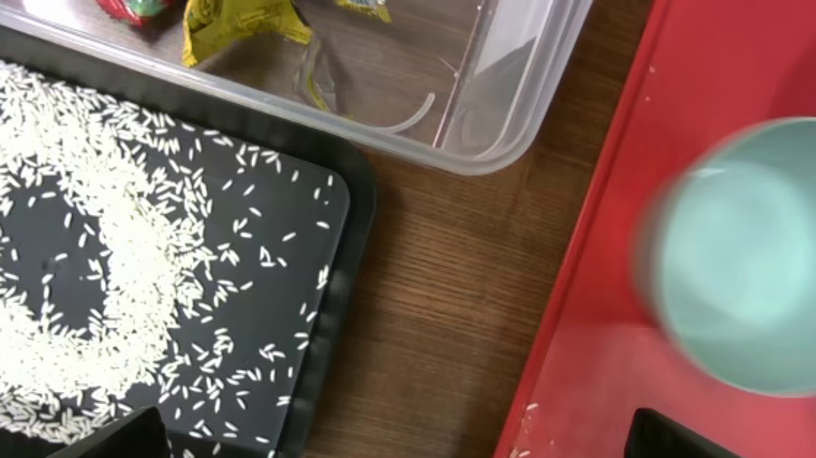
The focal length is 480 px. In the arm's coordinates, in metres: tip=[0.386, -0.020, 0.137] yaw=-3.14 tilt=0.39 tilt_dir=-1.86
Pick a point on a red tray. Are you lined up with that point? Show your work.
Red tray: at (743, 60)
Going straight down, the gripper lands at: (365, 307)
Gap right in the picture ~ 0.197 m
Gap up in the picture ~ 0.130 m
Picture right, in the arm's axes = (cos(yaw), sin(yaw)) = (cos(-3.14), sin(-3.14)) = (-1.000, -0.002)
Picture up, in the arm's axes = (-sin(yaw), cos(yaw)) = (0.002, -1.000)
Move = gap right * picture right + gap up * picture up = 0.197 * (-1.000, -0.002) + 0.130 * (0.002, -1.000) = (-0.197, -0.130) m
New position = tip + move = (0.386, -0.020) + (-0.197, -0.130) = (0.189, -0.150) m
Distance to move = sqrt((-0.197)**2 + (-0.130)**2) = 0.236 m
Lined up (within 0.02 m)? 0.236 >= 0.02, so no
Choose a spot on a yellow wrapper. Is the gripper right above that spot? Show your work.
Yellow wrapper: at (251, 22)
Going straight down, the gripper lands at: (365, 307)
Gap right in the picture ~ -0.048 m
Gap up in the picture ~ 0.123 m
Picture right, in the arm's axes = (cos(yaw), sin(yaw)) = (cos(-3.14), sin(-3.14)) = (-1.000, -0.002)
Picture up, in the arm's axes = (-sin(yaw), cos(yaw)) = (0.002, -1.000)
Move = gap right * picture right + gap up * picture up = -0.048 * (-1.000, -0.002) + 0.123 * (0.002, -1.000) = (0.048, -0.123) m
New position = tip + move = (0.386, -0.020) + (0.048, -0.123) = (0.434, -0.143) m
Distance to move = sqrt(0.048**2 + (-0.123)**2) = 0.132 m
Lined up (within 0.02 m)? 0.132 >= 0.02, so no
